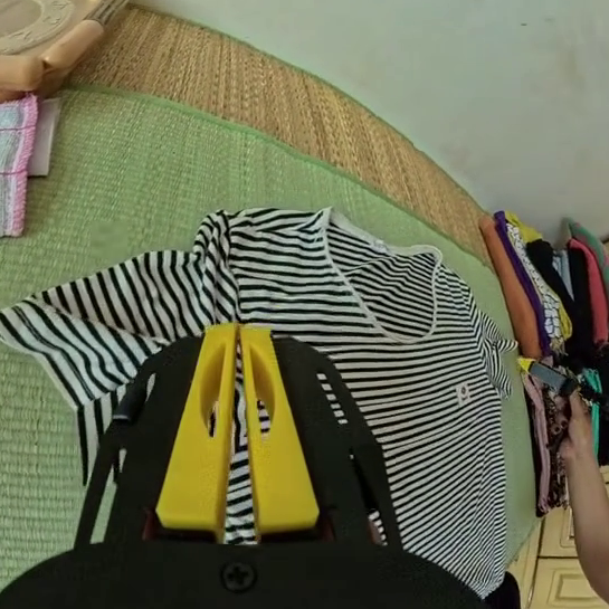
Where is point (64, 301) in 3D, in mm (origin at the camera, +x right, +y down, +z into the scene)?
(-198, -7, 212)

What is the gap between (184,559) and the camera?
0.136 feet

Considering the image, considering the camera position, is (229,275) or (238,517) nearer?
(238,517)

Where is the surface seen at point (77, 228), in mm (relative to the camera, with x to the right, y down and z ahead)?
(-215, -81, 249)

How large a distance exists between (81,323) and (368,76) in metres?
0.805

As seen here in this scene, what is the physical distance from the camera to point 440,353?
55.1cm

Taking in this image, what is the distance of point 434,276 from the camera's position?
62.5 centimetres

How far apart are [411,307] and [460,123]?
0.657 m

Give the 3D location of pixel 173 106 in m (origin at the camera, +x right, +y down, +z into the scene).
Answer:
(-0.170, -0.288, 0.376)

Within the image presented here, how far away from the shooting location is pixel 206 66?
450 mm

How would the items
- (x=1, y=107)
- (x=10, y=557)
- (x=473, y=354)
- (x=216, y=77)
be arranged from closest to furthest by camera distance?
(x=10, y=557) → (x=1, y=107) → (x=216, y=77) → (x=473, y=354)

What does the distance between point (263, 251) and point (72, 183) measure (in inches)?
9.01

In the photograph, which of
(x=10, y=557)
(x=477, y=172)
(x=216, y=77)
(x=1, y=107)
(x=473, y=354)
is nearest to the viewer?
(x=10, y=557)

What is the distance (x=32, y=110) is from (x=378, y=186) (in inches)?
23.17

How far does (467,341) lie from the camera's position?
2.083 ft

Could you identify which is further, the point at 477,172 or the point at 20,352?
the point at 477,172

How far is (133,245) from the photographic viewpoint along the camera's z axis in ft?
0.920

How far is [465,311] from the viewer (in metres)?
0.670

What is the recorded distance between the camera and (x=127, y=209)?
0.288 metres

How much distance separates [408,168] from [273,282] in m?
0.594

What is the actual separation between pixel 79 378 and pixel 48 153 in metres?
0.244

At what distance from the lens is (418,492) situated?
0.408m

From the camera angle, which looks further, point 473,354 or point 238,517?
point 473,354
